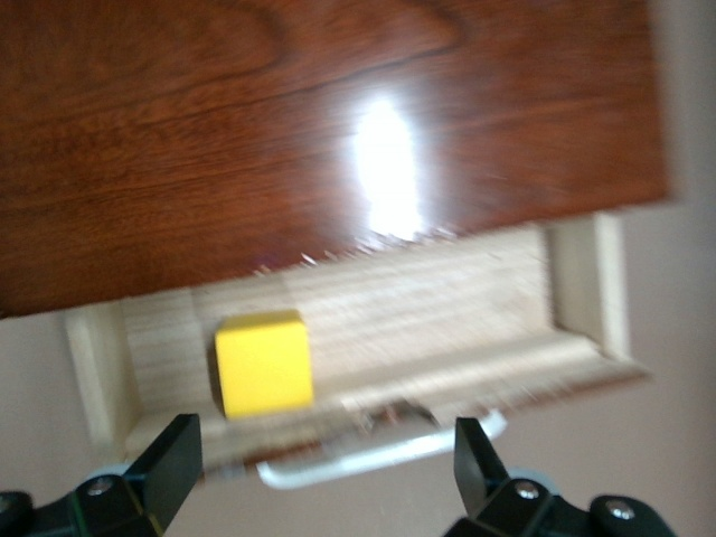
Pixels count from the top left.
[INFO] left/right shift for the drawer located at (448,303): Right by 7.4 centimetres
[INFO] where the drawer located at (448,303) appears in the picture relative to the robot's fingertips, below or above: Above
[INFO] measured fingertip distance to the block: 9.4 centimetres
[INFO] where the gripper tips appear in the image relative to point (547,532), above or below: Above
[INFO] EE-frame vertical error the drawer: Up by 1.9 centimetres
